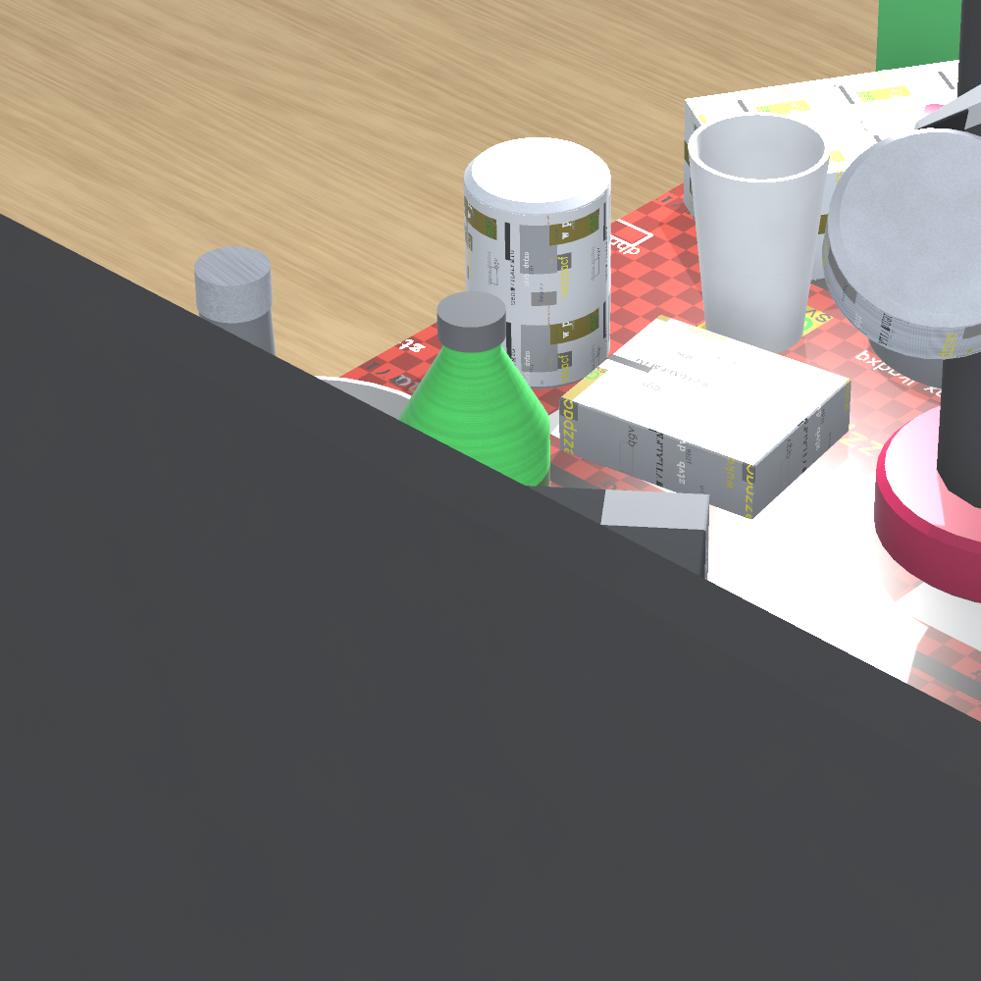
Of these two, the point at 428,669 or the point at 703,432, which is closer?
the point at 428,669

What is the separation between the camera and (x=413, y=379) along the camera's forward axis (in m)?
2.045

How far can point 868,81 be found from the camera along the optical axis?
2164 millimetres

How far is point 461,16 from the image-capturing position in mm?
4082

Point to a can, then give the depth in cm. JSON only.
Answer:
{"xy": [542, 253], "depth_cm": 198.5}

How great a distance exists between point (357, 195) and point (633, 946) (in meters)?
2.765

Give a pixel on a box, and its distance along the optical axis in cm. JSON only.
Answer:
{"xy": [704, 415], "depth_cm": 195.5}

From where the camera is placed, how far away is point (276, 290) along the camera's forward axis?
11.948 feet

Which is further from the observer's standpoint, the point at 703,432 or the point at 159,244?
the point at 159,244

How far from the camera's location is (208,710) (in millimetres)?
1150

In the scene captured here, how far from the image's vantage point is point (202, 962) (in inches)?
47.81

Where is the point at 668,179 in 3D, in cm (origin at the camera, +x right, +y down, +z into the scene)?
(17.0, -29.8, 380.1)

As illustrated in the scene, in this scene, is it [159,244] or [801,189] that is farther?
[159,244]

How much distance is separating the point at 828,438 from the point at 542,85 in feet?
6.614

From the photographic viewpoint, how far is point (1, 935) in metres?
1.298

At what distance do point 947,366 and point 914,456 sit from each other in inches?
2.59

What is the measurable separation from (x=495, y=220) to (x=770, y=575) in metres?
0.234

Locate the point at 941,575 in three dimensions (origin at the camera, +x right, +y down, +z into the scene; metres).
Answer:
(0.212, 0.040, 1.875)

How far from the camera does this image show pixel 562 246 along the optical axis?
1.985 metres
